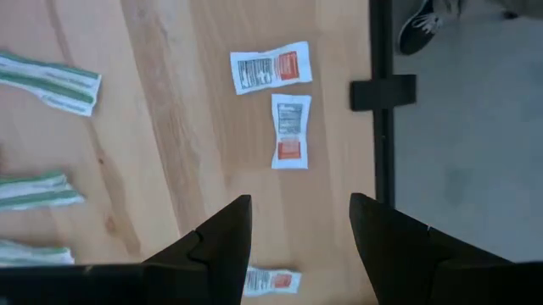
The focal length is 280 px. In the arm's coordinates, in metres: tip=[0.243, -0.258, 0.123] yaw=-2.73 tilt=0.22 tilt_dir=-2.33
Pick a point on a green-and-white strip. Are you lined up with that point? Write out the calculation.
Green-and-white strip: pixel (64, 85)
Spot straight below the gripper: (257, 140)
Offset right in the picture ≈ -0.136 m
Offset up in the picture ≈ 0.045 m
Picture right, in the arm's axes = (cos(yaw), sin(yaw)) = (cos(-2.73), sin(-2.73)) = (-0.916, -0.400)
Picture up, in the arm's axes = (-sin(yaw), cos(yaw)) = (0.400, -0.916)
Move = offset right · picture right + offset up · picture up = -0.136 · (-0.916, -0.400) + 0.045 · (0.400, -0.916) = (0.143, 0.013) m
Goal = tip + move = (0.243, -0.258) + (0.143, 0.013) = (0.386, -0.245) m
Length of the move = √(0.143² + 0.013²) = 0.144 m
Lined up (within 0.02 m)? 0.144 ≥ 0.02, so no
